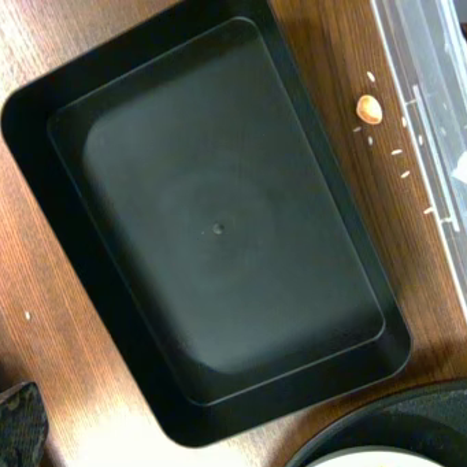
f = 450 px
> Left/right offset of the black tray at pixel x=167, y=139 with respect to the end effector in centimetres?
6.8 cm left
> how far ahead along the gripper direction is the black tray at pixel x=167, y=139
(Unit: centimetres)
24.5 cm
